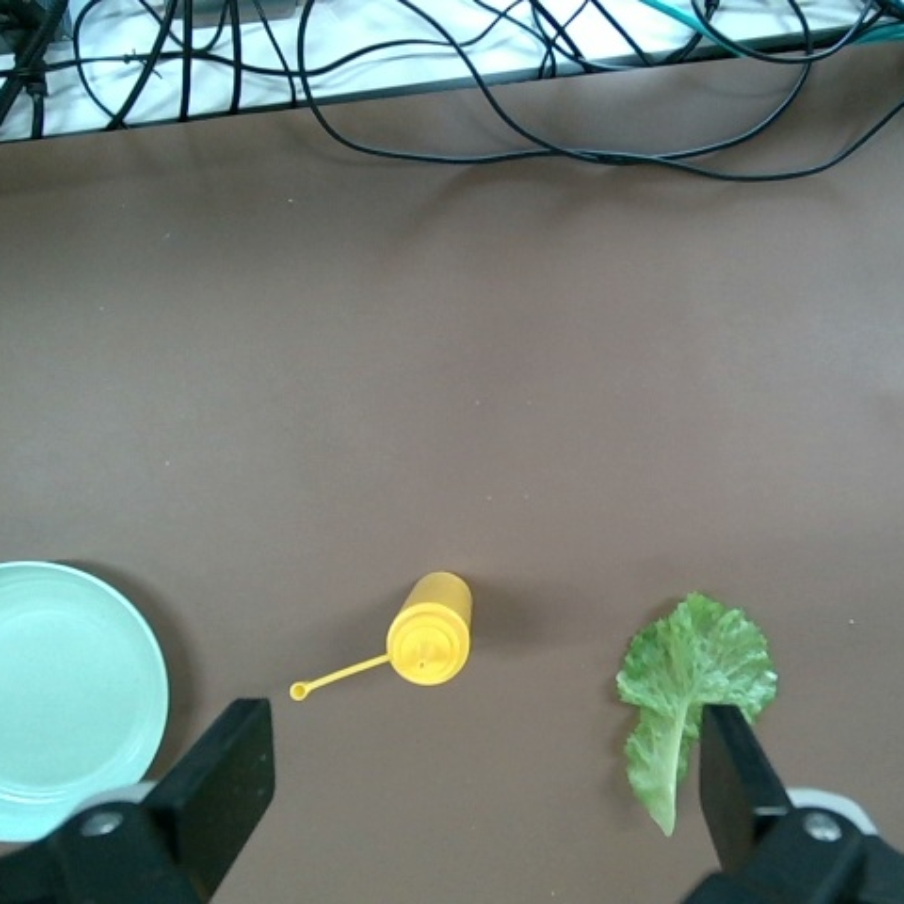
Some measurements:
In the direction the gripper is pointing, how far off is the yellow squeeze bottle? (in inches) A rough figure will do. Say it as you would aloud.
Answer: Ten inches.
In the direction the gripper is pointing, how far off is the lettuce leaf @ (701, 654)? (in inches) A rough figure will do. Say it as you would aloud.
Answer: Fifteen inches.
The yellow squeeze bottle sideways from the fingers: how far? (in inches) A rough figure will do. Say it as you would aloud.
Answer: Left by two inches.
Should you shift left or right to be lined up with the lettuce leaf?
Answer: Right.
